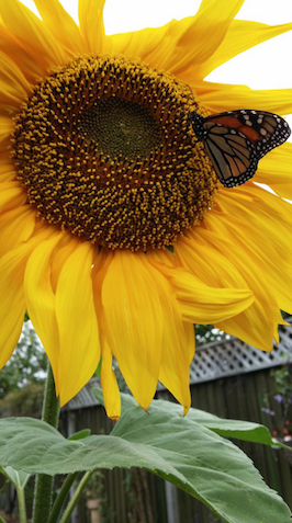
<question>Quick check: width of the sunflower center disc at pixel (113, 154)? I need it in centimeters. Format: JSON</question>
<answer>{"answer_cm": 10.6}</answer>
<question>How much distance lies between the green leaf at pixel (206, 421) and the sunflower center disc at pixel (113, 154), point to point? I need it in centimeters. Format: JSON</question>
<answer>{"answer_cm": 19.0}</answer>
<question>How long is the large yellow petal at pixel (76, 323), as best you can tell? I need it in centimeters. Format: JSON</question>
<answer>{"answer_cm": 7.8}</answer>
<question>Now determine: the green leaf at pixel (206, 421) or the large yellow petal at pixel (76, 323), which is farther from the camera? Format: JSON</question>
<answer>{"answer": "green leaf"}</answer>
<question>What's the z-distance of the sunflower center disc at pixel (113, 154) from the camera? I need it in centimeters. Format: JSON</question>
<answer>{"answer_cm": 51.4}</answer>
